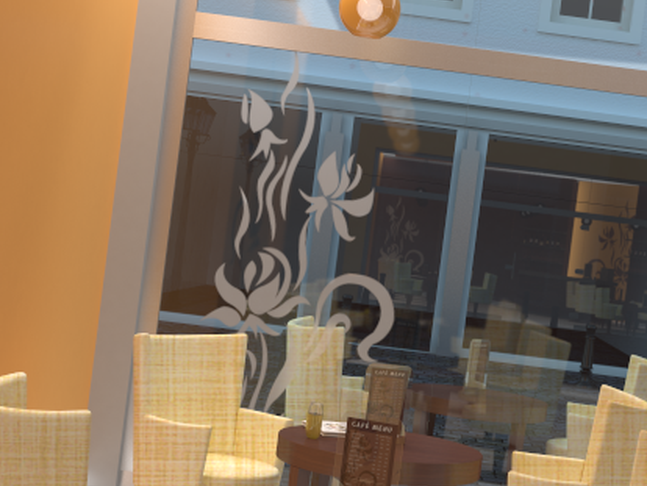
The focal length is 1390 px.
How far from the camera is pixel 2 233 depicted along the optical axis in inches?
230

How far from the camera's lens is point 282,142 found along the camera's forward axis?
770cm

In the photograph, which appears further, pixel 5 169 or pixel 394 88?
pixel 394 88

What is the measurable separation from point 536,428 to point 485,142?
161 cm

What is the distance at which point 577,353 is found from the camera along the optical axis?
24.8ft

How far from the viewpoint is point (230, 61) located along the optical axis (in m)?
7.72

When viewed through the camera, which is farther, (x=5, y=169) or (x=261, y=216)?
(x=261, y=216)

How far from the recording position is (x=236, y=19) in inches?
303

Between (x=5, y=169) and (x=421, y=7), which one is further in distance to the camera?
(x=421, y=7)

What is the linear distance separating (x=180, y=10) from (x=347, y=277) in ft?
5.65

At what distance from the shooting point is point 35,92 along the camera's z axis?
6032 millimetres

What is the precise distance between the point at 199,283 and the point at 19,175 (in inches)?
76.1

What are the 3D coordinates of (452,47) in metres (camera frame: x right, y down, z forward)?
(0.71, -1.08, 7.61)

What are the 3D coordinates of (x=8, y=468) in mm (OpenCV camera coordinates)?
(-804, 580, 3678)

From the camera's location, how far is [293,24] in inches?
303

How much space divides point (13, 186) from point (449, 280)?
2649 mm

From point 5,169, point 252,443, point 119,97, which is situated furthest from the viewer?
point 119,97

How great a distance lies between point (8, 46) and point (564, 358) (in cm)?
352

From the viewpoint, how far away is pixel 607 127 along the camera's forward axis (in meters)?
7.55

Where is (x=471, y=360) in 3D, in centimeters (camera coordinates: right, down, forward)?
(82, 65, 761)

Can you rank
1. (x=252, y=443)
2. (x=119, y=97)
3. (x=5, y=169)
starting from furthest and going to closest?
(x=119, y=97) > (x=252, y=443) > (x=5, y=169)

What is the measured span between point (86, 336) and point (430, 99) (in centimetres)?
224

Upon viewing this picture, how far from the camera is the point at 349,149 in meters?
7.67
